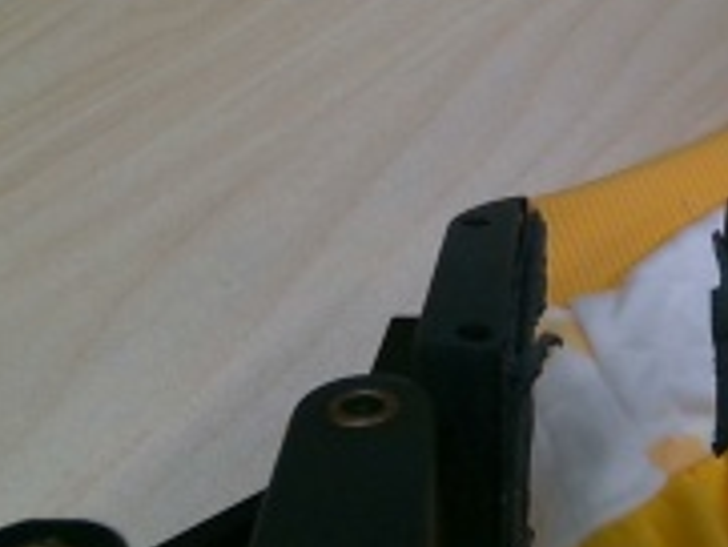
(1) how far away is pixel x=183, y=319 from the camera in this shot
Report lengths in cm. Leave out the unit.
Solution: 16.9
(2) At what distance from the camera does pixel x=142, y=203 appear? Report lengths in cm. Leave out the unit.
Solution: 18.0
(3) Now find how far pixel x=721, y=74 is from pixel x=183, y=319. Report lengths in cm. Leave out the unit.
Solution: 12.0
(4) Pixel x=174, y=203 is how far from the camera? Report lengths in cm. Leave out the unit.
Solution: 17.9
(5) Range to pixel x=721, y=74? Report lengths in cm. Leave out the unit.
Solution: 17.6
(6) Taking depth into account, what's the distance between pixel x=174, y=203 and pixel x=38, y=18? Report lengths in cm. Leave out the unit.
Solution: 5.6
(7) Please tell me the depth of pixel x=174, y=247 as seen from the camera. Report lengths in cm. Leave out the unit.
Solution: 17.5
